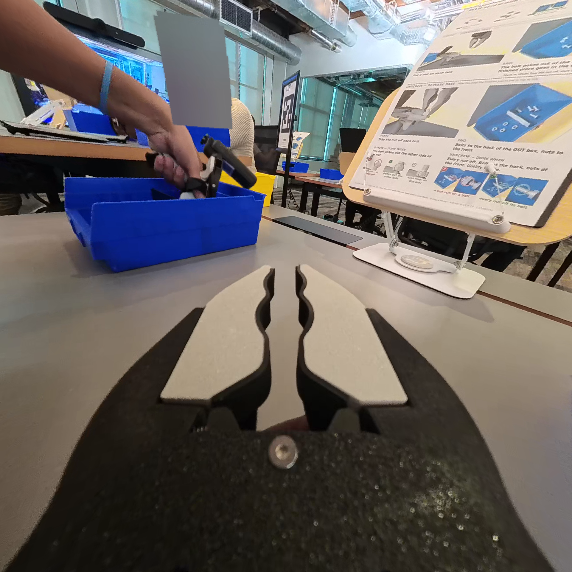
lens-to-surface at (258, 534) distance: 0.039 m
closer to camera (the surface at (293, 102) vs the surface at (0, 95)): the surface at (293, 102)
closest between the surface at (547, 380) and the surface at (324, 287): the surface at (324, 287)
